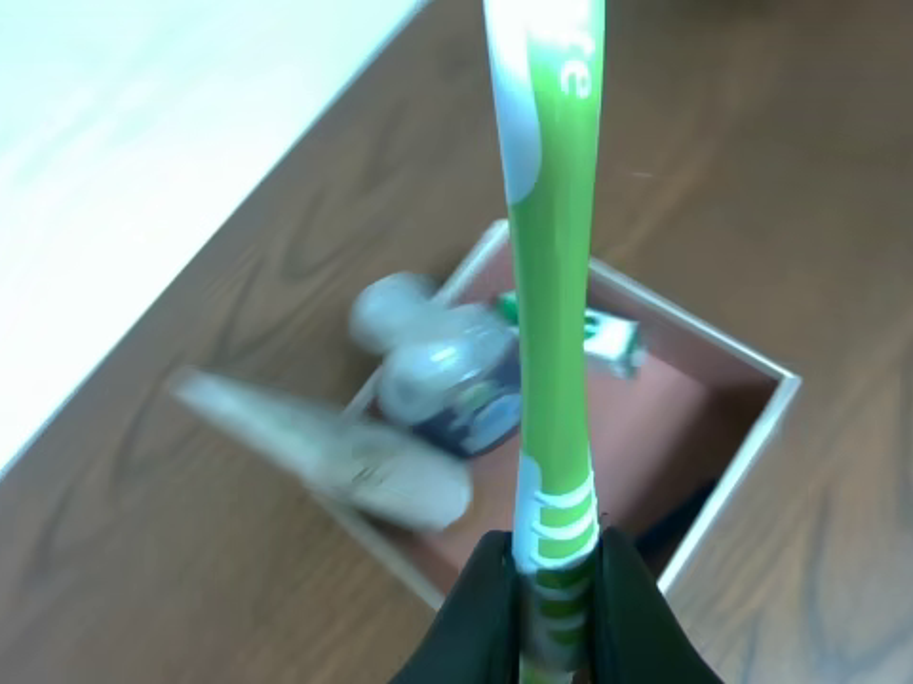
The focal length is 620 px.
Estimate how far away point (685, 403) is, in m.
0.397
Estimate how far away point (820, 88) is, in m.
0.465
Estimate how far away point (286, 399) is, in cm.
47.3
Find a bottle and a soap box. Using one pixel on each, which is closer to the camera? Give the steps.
Bottle: at (447, 388), depth ≈ 32.2 cm
Soap box: at (683, 420), depth ≈ 39.3 cm
Depths: 32.2 < 39.3
Closer: bottle
